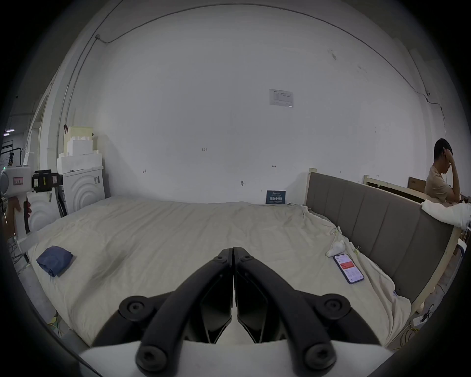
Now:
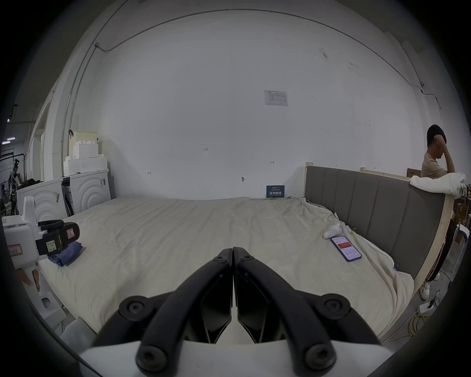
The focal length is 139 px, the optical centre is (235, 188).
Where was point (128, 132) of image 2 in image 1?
[123, 129]
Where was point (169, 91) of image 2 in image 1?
[166, 89]
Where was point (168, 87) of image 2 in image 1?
[165, 84]
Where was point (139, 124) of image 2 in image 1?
[134, 121]
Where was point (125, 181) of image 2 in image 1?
[119, 179]
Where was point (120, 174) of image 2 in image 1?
[114, 172]
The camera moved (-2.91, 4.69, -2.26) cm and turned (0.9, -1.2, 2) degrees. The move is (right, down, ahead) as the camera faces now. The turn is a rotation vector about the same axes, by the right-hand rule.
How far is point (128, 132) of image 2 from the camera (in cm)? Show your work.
Same point in image 1: (123, 129)
Lens distortion: too large to triangulate
Estimated depth ≈ 121.0 cm
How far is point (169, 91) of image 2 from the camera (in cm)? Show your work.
Same point in image 1: (166, 89)
Lens distortion: too large to triangulate
Estimated depth ≈ 112.2 cm
